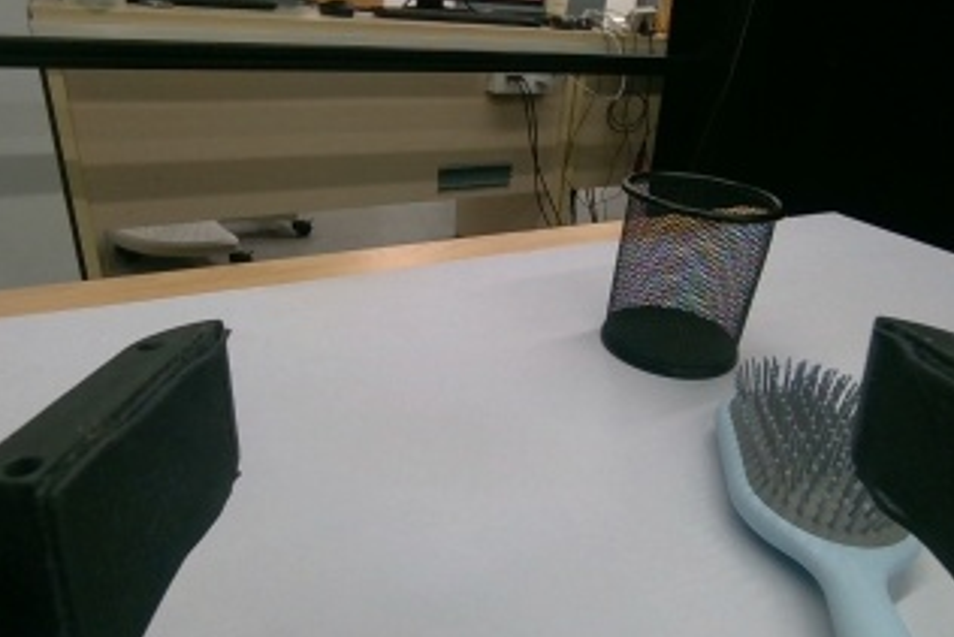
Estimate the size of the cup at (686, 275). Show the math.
Actual span ≈ 12.3 cm
Edge pixels: (666, 376), (706, 177)
Span in the image = √((706 - 666)² + (376 - 177)²) = 203 px
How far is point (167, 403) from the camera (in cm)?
7.3
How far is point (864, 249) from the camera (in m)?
0.60
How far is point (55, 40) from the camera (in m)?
0.90
